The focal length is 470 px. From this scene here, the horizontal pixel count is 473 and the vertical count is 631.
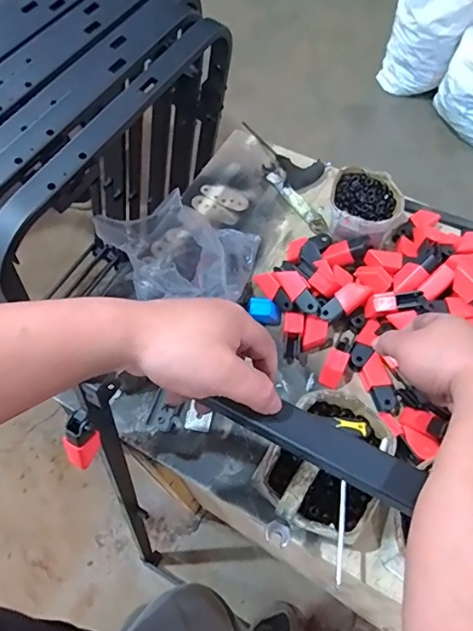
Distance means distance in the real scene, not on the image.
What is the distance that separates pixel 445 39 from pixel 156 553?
233.2 cm

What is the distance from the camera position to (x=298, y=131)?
2.197m

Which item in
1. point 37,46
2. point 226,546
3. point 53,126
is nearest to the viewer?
point 53,126

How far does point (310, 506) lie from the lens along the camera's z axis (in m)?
0.575

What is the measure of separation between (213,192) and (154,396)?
1.299ft

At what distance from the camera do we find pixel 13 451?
1.378 m

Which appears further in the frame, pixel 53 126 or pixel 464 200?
pixel 464 200

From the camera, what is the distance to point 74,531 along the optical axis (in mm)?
1298

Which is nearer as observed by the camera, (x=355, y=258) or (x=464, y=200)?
(x=355, y=258)

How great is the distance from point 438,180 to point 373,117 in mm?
424

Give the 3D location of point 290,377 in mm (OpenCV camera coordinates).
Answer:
(81, 92, 708)

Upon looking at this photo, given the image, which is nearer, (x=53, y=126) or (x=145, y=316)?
(x=145, y=316)

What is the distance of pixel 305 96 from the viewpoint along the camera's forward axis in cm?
221.2

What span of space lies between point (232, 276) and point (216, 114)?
0.948ft

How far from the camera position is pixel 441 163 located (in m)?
2.131

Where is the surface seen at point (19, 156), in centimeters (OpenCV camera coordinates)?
(-22.9, -16.7, 49.9)

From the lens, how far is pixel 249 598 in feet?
4.043

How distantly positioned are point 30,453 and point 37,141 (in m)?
1.118

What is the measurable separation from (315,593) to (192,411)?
33.40 inches

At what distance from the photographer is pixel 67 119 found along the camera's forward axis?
53.3cm

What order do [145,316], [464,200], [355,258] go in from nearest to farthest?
[145,316] < [355,258] < [464,200]

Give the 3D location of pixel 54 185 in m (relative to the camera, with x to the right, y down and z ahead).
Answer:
(-0.186, -0.133, 0.484)

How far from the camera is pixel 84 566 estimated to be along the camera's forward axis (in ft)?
4.116
